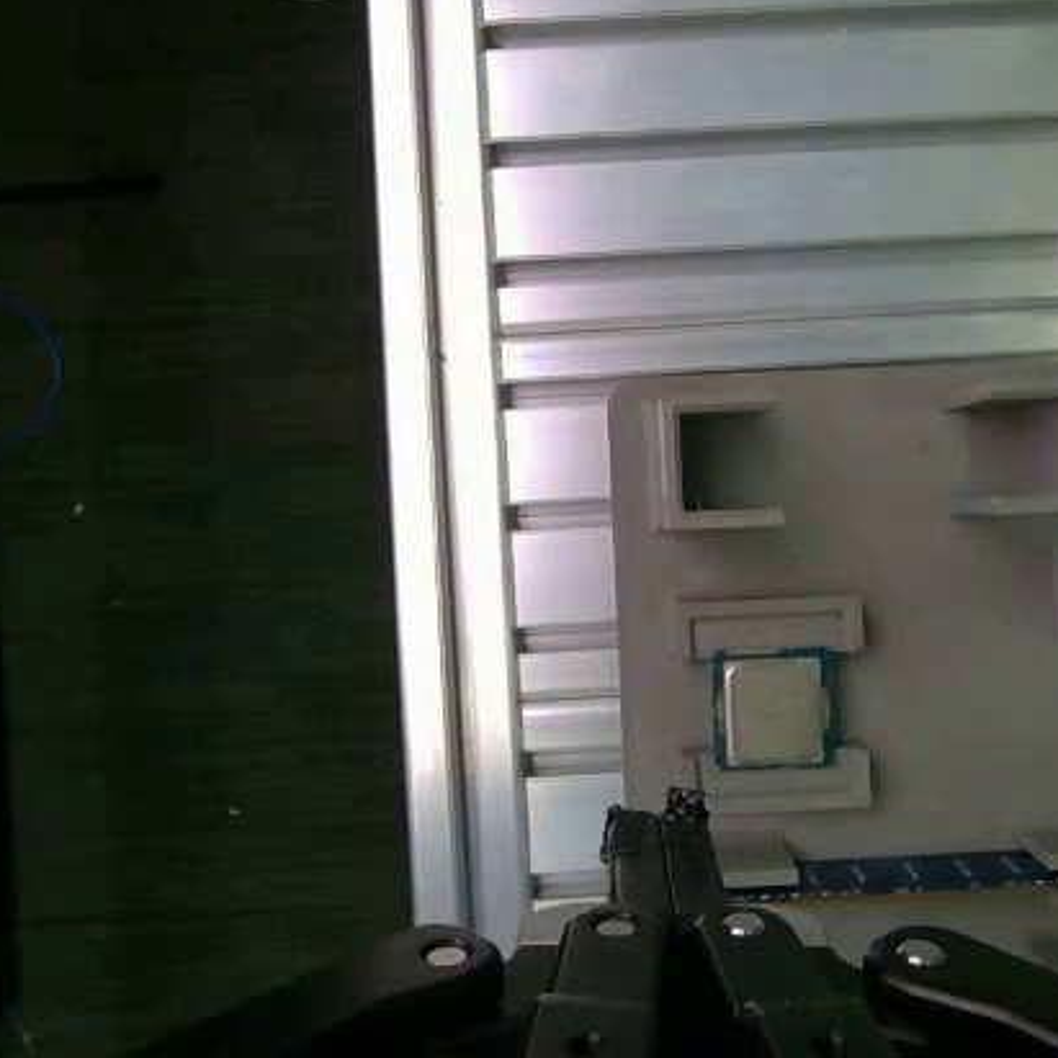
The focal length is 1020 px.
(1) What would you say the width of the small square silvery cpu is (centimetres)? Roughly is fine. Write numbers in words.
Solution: Four centimetres.
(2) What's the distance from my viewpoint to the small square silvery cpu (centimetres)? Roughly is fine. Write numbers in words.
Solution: Thirty-one centimetres.
